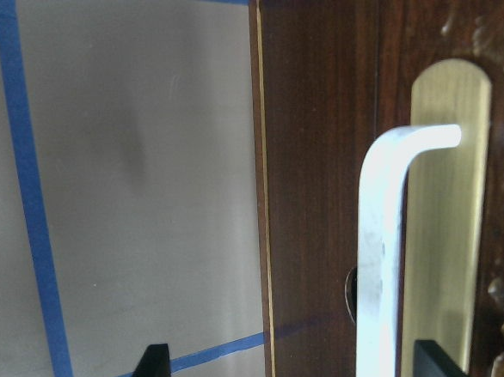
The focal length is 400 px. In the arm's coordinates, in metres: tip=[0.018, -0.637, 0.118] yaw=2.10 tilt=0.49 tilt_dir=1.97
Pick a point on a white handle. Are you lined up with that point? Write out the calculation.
White handle: pixel (380, 258)
Going straight down, the gripper lands at: (193, 266)
Offset right in the image ≈ 0.012 m
Offset up in the image ≈ 0.046 m
Image right, in the arm's axes = (cos(yaw), sin(yaw)) = (cos(2.10), sin(2.10)) = (-0.505, 0.863)
Image up, in the arm's axes = (-sin(yaw), cos(yaw)) = (-0.863, -0.505)
Move = offset right * image right + offset up * image up = 0.012 * (-0.505, 0.863) + 0.046 * (-0.863, -0.505) = (-0.046, -0.013) m
Goal = tip + move = (0.018, -0.637) + (-0.046, -0.013) = (-0.028, -0.650) m
Distance to move = sqrt((-0.046)^2 + (-0.013)^2) = 0.048 m
Lined up (within 0.02 m)? 0.048 >= 0.02, so no
